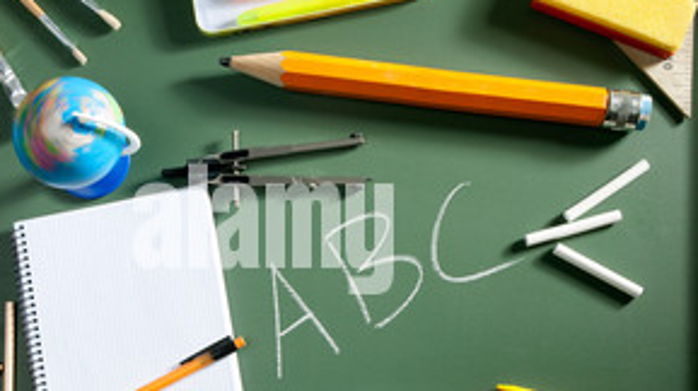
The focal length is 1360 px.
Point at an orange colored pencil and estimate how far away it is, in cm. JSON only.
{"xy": [448, 90], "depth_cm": 106.3}
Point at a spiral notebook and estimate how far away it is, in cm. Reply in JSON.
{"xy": [126, 327], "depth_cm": 108.3}
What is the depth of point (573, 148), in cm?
109.0
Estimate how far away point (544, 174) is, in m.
1.088
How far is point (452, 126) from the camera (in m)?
1.092
